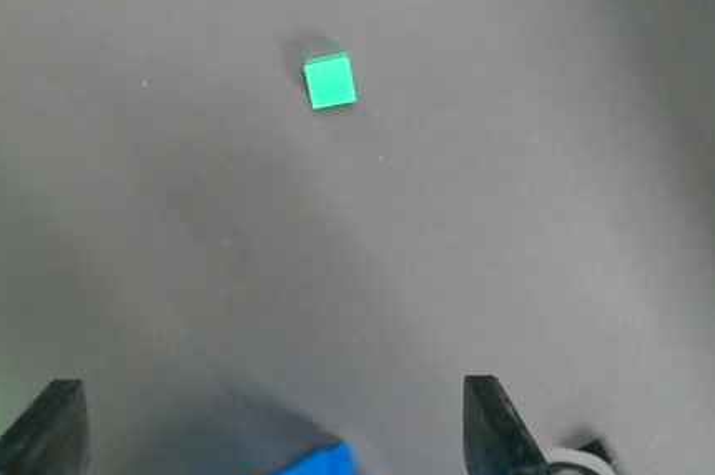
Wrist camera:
* **the green cube at (x=330, y=73) offset left or right of the fingertips:** right 2.0 centimeters
* **the green cube at (x=330, y=73) forward separation from the fingertips along the gripper's pointing direction:** 38.3 centimeters
* **Vertical direction from the tool axis to the green cube at (x=330, y=73) in wrist view:** up
